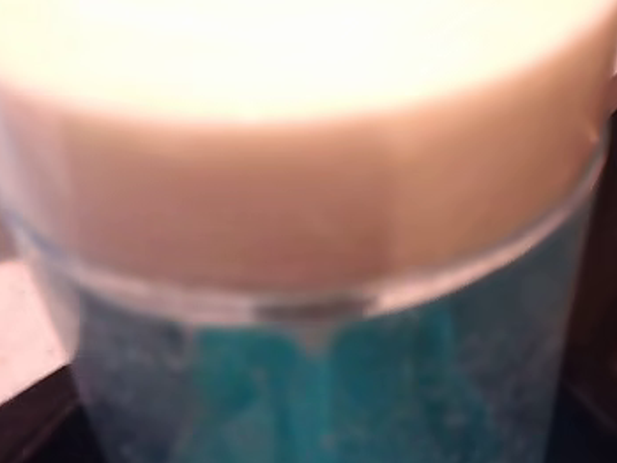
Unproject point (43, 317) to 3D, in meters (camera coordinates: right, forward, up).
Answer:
(-0.063, 0.195, -0.020)

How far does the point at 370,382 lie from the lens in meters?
0.074

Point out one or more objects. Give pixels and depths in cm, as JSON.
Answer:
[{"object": "cap", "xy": [273, 110], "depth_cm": 6.1}]

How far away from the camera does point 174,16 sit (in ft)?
0.220

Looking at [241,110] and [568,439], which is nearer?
[241,110]

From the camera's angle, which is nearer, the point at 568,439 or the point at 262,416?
the point at 262,416

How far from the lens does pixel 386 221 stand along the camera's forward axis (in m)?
0.067

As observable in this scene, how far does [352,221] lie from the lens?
6.6 centimetres

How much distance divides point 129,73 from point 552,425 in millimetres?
82

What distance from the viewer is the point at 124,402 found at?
81 millimetres

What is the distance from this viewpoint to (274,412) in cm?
7.5

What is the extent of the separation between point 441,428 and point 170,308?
1.21 inches

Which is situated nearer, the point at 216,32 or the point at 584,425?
the point at 216,32

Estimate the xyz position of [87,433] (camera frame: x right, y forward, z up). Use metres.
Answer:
(-0.029, 0.107, -0.026)

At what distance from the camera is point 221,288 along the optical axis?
0.068 meters

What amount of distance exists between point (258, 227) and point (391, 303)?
0.014m

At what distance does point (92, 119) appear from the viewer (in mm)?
62
